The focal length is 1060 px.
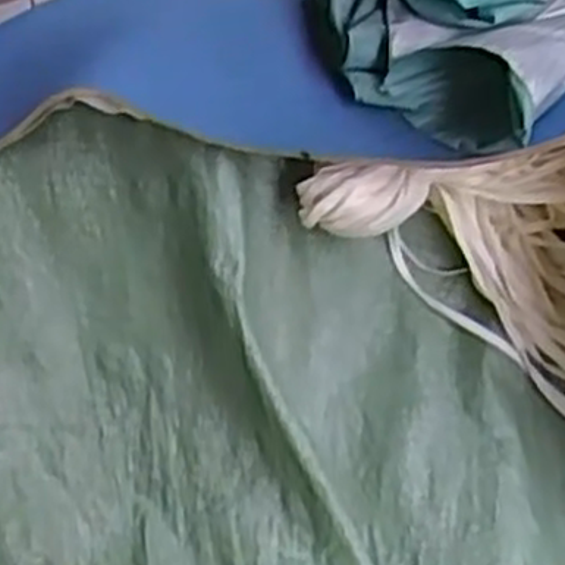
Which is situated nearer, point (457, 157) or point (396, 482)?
point (457, 157)

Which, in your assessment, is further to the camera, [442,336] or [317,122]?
[442,336]

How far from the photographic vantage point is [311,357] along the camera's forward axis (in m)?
0.895

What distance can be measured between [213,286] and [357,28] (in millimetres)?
228

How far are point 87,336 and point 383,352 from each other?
24.9 centimetres

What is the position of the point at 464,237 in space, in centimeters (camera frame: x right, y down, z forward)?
(14.8, -3.7, 87.1)

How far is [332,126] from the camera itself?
31.88 inches

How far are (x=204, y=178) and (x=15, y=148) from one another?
166 mm

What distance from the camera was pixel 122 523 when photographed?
869 mm

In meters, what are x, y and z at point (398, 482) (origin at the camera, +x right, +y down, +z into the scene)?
(0.093, 0.160, 0.857)

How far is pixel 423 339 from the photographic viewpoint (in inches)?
35.09

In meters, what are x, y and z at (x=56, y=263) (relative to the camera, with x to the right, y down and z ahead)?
(-0.190, -0.016, 0.892)

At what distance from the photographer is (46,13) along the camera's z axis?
37.27 inches

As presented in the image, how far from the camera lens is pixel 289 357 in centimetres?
88.4

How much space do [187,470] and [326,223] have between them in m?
0.235

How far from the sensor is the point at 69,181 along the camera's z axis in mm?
883

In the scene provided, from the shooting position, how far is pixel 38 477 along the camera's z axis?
862 mm

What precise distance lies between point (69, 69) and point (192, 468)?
13.51 inches

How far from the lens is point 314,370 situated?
89.6cm

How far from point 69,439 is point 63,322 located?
9.8cm
